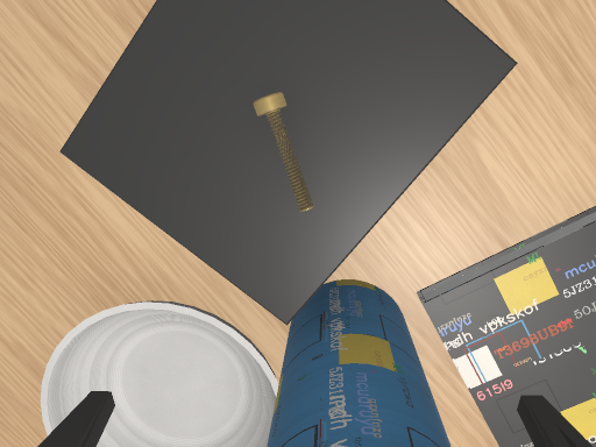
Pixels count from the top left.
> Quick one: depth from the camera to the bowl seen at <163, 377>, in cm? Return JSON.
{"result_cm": 21.9}
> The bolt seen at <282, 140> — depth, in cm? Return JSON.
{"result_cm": 13.7}
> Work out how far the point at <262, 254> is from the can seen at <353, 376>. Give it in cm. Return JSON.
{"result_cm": 5.0}
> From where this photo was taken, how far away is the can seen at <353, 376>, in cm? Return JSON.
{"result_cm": 12.6}
